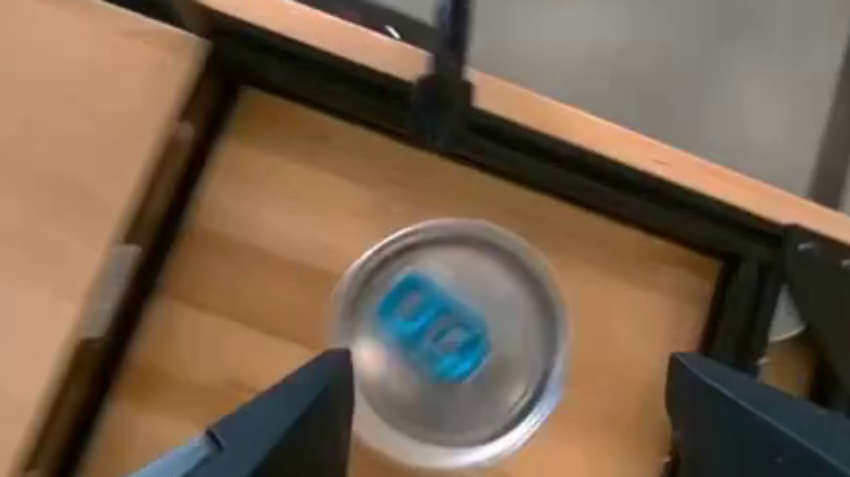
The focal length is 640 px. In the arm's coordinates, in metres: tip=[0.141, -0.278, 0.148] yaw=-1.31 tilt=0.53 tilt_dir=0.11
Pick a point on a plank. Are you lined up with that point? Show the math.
Plank: pixel (10, 82)
Going straight down, the gripper lands at: (460, 379)
Offset right in the image ~ -0.165 m
Offset up in the image ~ 0.105 m
Image right, in the arm's axes = (cos(yaw), sin(yaw)) = (cos(-1.31), sin(-1.31)) = (0.258, -0.966)
Image up, in the arm's axes = (-sin(yaw), cos(yaw)) = (0.966, 0.258)
Move = offset right * image right + offset up * image up = -0.165 * (0.258, -0.966) + 0.105 * (0.966, 0.258) = (0.059, 0.186) m
Target = tip + move = (0.141, -0.278) + (0.059, 0.186) = (0.200, -0.092) m
Length of the move = sqrt(0.059**2 + 0.186**2) = 0.195 m
Lined up (within 0.02 m)? 0.195 >= 0.02, so no
